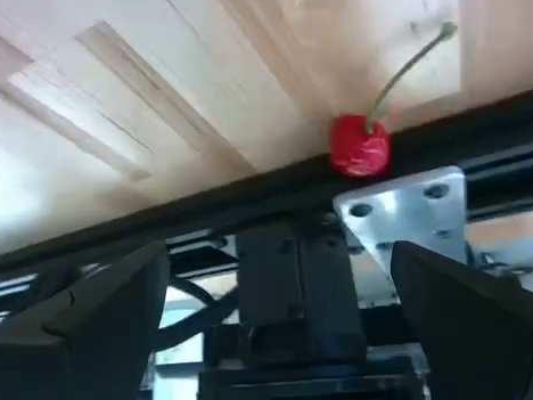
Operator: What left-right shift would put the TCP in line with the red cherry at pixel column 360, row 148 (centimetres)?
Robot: 2.8 cm to the right
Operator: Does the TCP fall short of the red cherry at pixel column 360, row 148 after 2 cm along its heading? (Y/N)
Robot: Y
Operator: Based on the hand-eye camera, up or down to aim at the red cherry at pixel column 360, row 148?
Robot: up
